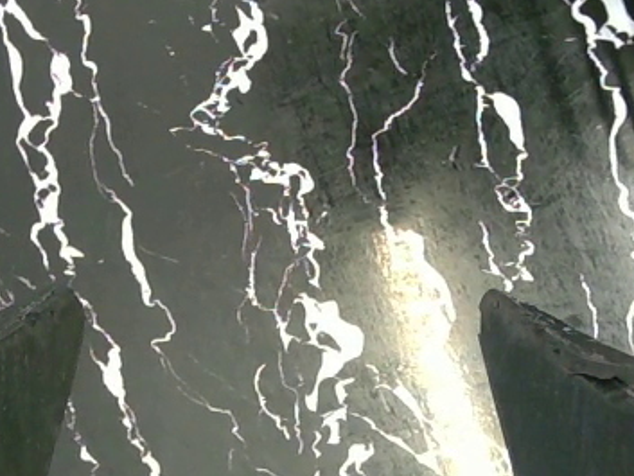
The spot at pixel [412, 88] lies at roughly 12.4 in from the camera.
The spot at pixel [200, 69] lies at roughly 13.3 in from the camera.
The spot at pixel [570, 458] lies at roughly 4.2 in from the camera.
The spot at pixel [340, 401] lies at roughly 13.7 in from the camera.
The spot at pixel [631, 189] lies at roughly 11.8 in from the camera.
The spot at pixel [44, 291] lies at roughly 15.0 in from the camera.
